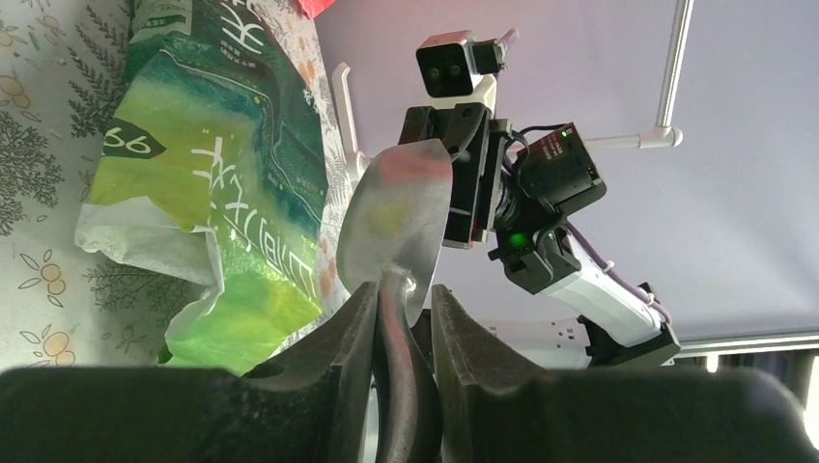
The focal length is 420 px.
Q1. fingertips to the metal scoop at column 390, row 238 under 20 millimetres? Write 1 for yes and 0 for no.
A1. 0

